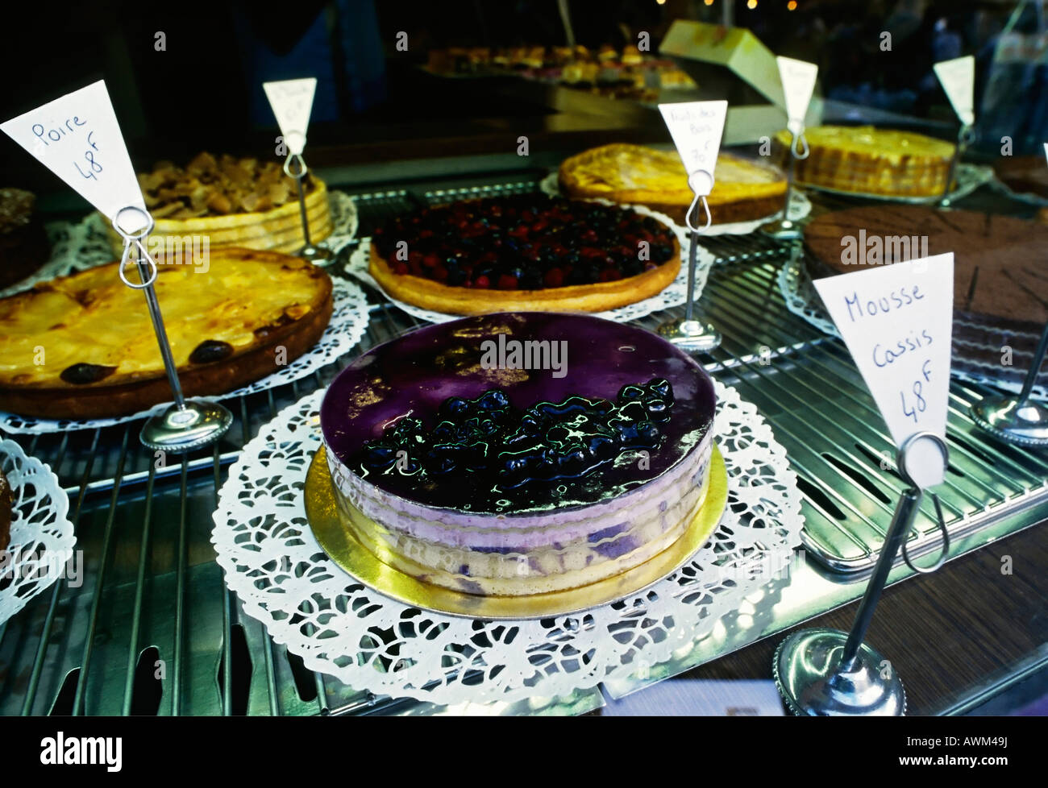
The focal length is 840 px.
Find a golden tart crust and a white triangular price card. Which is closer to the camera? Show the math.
Golden tart crust: pixel (523, 299), depth ~ 73.4 cm
White triangular price card: pixel (900, 346), depth ~ 34.7 cm
Comparison: 34.7 < 73.4
Closer to the camera: white triangular price card
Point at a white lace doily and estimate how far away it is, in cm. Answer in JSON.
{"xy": [488, 647], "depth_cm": 42.1}
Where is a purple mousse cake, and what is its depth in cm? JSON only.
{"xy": [519, 450], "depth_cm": 44.2}
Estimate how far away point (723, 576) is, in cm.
44.3
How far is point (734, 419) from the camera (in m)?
0.57
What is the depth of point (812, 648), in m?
0.42
